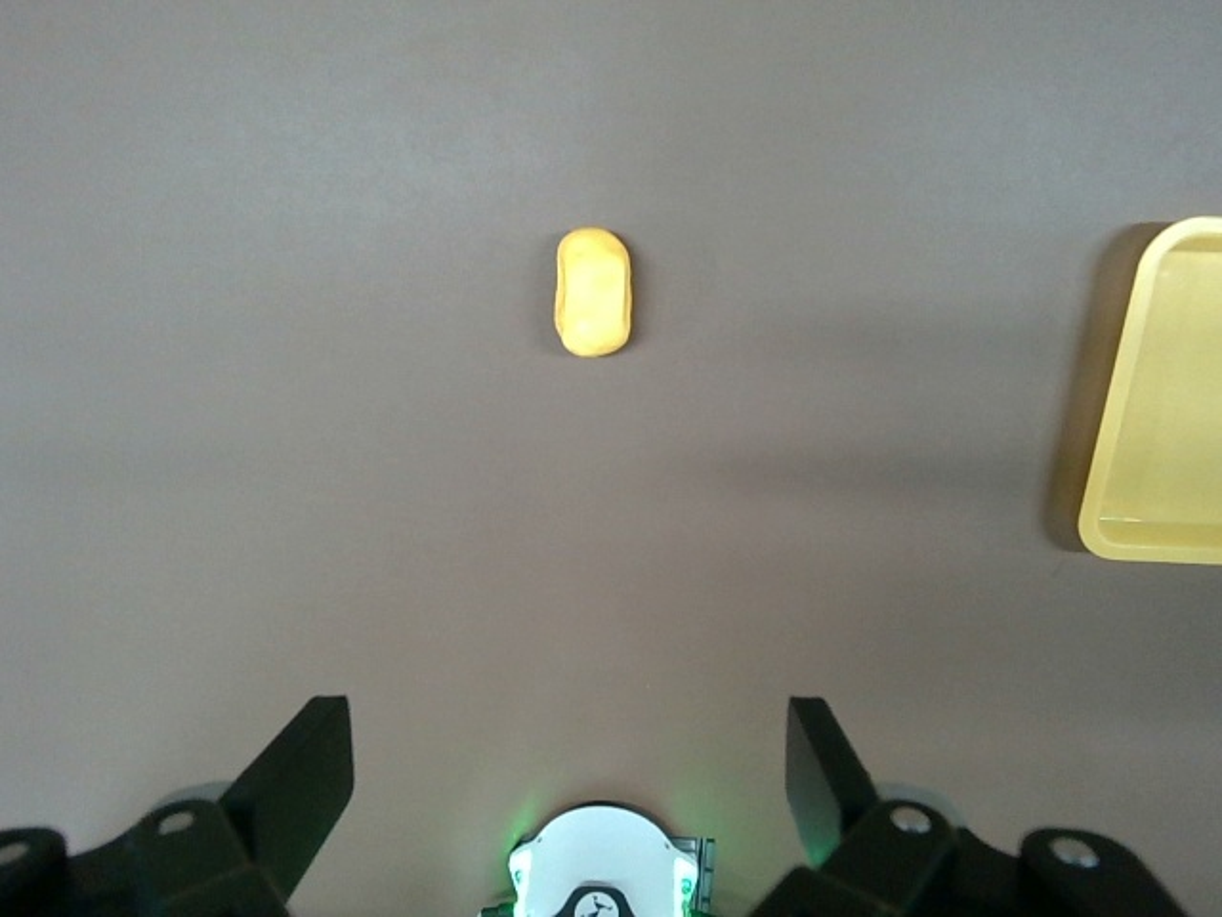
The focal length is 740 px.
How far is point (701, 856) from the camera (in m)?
0.727
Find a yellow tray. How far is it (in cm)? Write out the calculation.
Location: (1152, 501)
Edges: (1150, 245), (1150, 560)
Size in the image = 560 - 245 = 315 px
True size ≈ 24.3 cm
Depth = focal length · true size / size in the image = 740 · 24.3 / 315 = 57.1 cm
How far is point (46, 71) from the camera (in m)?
0.541
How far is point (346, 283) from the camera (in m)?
0.576
